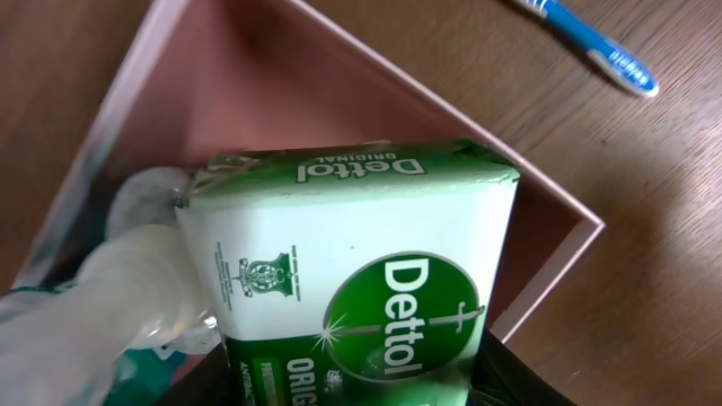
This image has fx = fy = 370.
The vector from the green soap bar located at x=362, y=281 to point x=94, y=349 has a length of 3 inches.
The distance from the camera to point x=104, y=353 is 4 inches.
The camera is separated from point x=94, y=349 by 4 inches.
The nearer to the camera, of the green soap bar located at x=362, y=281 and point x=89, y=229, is the green soap bar located at x=362, y=281.
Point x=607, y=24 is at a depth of 8 inches.
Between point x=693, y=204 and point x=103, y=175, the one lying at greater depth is point x=693, y=204.
